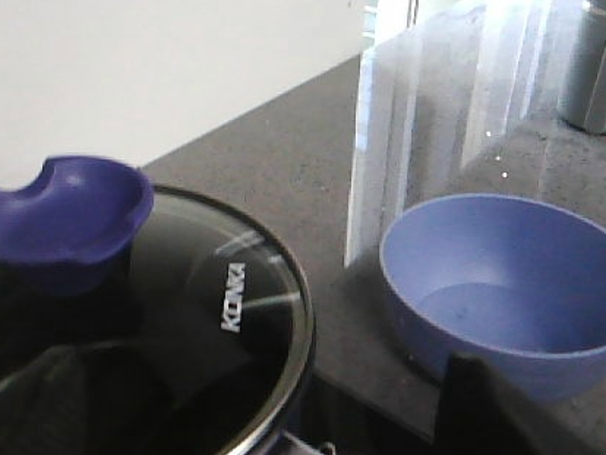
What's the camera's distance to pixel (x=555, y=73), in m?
About 0.811 metres.
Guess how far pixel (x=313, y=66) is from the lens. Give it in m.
About 0.783 metres.
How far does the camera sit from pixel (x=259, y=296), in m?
About 0.261 metres.
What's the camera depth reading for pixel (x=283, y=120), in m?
About 0.704 metres.
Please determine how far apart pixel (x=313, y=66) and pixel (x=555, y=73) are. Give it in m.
About 0.268 metres.
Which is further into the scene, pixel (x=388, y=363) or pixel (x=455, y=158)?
Pixel (x=455, y=158).
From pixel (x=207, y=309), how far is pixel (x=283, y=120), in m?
About 0.472 metres.
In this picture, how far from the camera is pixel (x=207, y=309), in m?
About 0.252 metres.
